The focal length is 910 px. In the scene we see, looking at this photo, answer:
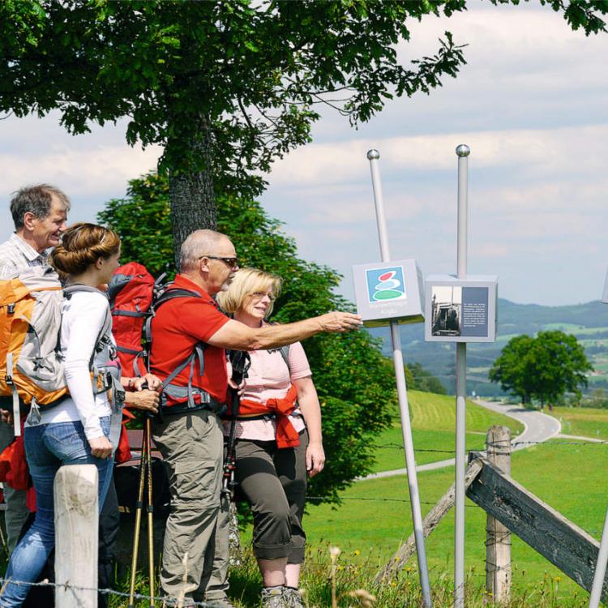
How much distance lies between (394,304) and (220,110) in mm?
3354

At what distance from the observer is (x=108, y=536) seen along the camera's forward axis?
15.7 feet

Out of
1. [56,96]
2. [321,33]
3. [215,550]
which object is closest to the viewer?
[215,550]

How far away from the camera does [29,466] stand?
4336mm

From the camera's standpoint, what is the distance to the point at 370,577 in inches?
259

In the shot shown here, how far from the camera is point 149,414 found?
4.96m

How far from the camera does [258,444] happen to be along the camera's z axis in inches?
212

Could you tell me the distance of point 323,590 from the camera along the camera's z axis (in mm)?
6090

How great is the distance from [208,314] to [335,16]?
11.9ft

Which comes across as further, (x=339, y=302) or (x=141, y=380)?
(x=339, y=302)

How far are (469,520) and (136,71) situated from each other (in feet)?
139

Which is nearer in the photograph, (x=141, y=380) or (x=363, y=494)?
(x=141, y=380)

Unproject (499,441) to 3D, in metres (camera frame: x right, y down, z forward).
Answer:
(1.45, 1.02, 6.71)

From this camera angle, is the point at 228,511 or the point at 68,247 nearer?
the point at 68,247

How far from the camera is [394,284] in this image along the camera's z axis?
5.04 meters

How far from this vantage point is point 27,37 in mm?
7215

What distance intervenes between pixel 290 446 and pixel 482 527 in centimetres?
3953

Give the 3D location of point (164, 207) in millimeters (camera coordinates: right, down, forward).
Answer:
(-3142, -2171, 20516)

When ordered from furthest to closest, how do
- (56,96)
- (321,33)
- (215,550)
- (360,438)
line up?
(360,438) → (56,96) → (321,33) → (215,550)

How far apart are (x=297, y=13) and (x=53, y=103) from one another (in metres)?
3.11

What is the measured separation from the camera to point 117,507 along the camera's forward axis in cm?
492

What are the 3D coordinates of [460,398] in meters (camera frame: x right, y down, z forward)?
(0.88, 0.53, 5.08)

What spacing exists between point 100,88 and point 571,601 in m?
6.16
